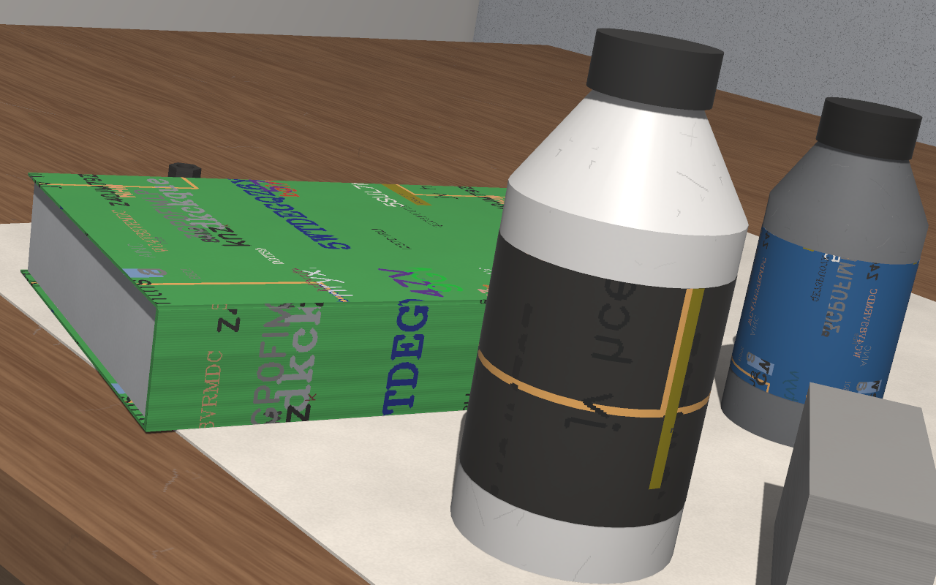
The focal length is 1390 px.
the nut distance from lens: 25 inches
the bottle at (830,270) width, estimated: 2 inches
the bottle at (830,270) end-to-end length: 4 inches
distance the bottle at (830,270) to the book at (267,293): 7 inches
